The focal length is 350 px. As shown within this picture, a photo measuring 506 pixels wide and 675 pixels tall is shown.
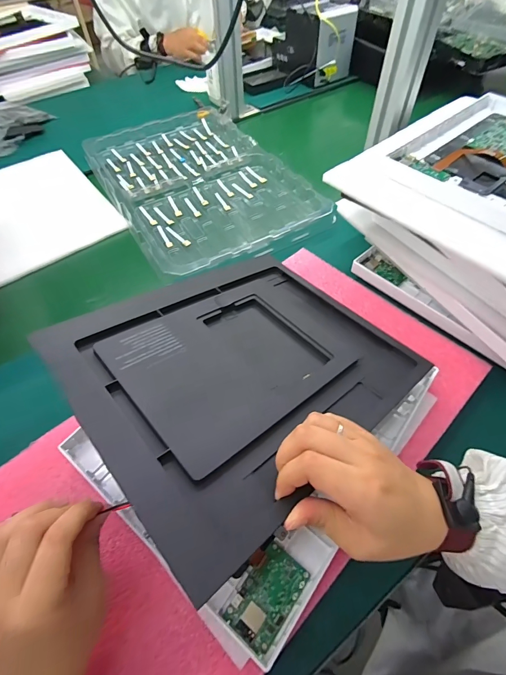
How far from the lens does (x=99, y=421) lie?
0.812ft

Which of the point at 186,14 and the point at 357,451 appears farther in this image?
the point at 186,14

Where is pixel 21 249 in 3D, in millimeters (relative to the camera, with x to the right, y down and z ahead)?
(-477, -180, 712)

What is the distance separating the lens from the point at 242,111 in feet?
2.727

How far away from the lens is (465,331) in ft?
1.370

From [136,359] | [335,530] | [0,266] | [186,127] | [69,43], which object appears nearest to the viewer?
[335,530]

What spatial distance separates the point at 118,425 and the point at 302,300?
0.797 feet

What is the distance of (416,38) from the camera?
0.426 m

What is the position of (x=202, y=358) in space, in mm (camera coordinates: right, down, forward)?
(-45, 18, 309)

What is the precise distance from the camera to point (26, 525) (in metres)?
0.220

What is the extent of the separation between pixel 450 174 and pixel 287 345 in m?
0.281

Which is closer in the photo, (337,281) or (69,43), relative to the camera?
(337,281)

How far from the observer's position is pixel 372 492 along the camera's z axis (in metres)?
0.209

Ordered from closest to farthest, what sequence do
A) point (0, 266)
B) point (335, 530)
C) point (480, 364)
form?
point (335, 530) → point (480, 364) → point (0, 266)

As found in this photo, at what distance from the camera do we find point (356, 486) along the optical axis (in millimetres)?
210

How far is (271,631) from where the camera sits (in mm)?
260

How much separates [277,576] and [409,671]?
0.299m

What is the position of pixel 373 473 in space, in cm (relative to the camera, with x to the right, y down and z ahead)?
(7.5, 8.5, 21.6)

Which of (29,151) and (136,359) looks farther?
(29,151)

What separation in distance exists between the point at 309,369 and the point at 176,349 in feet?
0.412

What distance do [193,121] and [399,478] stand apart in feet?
2.742

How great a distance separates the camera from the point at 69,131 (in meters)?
0.868

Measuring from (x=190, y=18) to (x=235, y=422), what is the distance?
1392 millimetres
